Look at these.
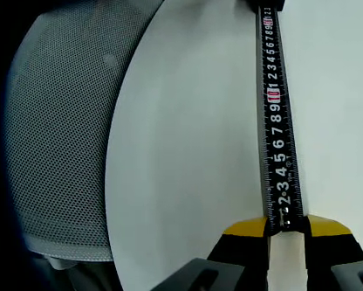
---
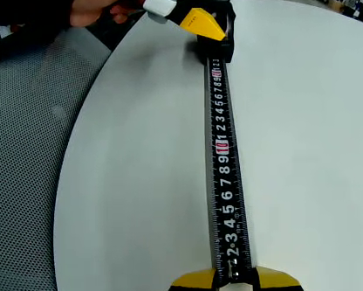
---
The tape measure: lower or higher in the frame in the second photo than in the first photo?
Lower
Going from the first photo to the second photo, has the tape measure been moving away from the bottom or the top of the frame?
The top
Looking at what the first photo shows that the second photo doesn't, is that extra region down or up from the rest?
Down
